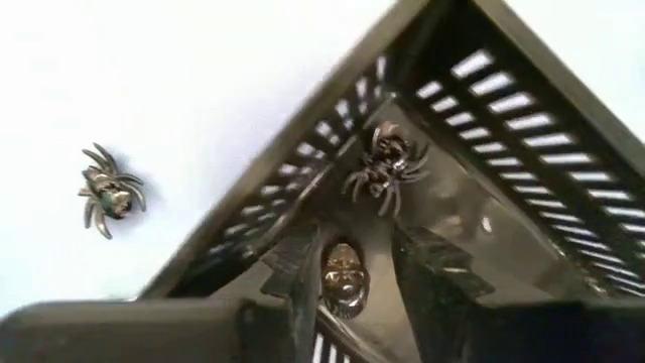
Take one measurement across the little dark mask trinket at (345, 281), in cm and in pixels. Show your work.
Real span ≈ 3.0 cm
Opposite edges: (345, 241), (345, 318)
Span in pixels = 318 - 241 = 77 px
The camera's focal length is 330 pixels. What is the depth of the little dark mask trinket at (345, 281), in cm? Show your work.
Depth = focal length · real span / span in pixels = 330 · 3.0 / 77 = 12.9 cm
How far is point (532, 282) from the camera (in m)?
0.13
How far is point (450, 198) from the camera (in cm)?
12.3
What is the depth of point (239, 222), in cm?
8.1
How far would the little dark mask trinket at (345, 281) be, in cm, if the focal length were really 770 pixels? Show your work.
Depth = focal length · real span / span in pixels = 770 · 3.0 / 77 = 30.0 cm
